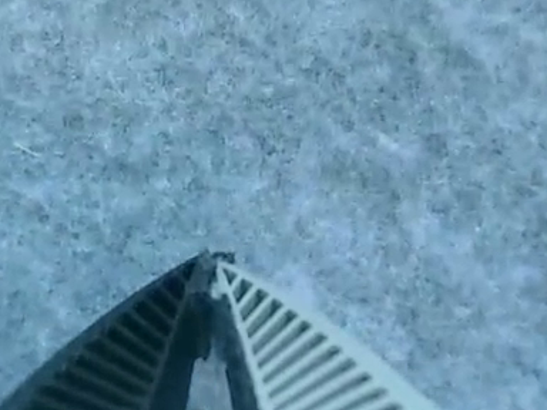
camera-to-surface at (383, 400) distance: 8.9 centimeters
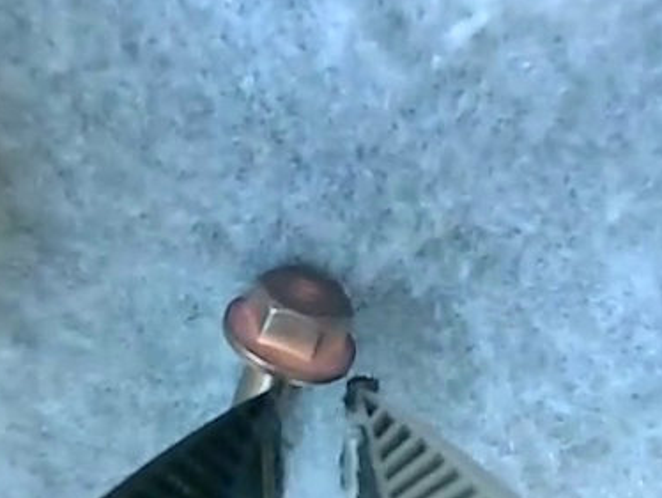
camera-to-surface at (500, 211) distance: 12.3 centimeters
